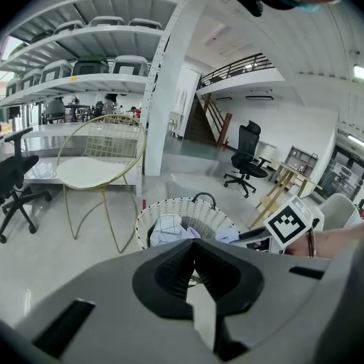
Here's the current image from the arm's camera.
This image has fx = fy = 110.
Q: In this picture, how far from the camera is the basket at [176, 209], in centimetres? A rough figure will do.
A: 55 centimetres or so.
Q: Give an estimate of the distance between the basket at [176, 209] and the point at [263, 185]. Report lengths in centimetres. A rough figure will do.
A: Around 259 centimetres.
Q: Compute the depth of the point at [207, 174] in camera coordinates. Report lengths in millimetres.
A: The depth is 1961 millimetres.
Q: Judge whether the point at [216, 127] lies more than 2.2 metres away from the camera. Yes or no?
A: Yes.
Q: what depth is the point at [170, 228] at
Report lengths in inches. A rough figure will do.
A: It's roughly 19 inches from the lens.
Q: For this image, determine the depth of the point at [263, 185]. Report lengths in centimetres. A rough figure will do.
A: Roughly 220 centimetres.
